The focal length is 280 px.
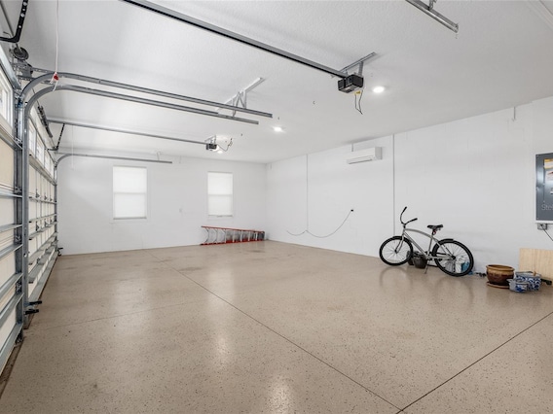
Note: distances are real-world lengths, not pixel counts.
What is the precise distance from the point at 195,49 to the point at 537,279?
16.8 feet

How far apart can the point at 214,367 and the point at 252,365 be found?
0.27 metres

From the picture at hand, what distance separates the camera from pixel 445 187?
5.45 metres

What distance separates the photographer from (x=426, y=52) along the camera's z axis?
2.97 meters

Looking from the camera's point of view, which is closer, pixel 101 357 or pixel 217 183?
pixel 101 357

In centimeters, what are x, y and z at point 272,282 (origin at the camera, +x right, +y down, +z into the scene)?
(-8, 117, 442)

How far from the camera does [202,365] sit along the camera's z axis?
2.06m

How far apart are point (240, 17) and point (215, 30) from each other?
0.28m

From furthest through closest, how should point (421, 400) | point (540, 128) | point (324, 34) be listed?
point (540, 128), point (324, 34), point (421, 400)

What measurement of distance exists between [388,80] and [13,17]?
12.3 ft

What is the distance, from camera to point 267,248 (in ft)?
26.5

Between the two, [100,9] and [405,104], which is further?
[405,104]

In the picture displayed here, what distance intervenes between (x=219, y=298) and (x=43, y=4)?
10.7 ft

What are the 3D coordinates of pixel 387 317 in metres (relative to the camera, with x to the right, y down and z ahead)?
(1.15, 1.16, 3.03)

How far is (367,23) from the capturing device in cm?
247

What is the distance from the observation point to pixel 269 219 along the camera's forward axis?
10.2 metres

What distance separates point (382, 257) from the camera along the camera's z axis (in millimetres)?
5870

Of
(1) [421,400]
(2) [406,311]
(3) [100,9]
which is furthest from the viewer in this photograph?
(2) [406,311]

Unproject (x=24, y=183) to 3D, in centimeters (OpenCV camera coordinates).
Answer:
(-231, -22, 251)

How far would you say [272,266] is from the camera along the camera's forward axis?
219 inches

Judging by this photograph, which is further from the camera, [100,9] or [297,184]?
[297,184]

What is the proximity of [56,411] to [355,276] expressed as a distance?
412 cm

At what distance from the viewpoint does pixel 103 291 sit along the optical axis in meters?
3.89
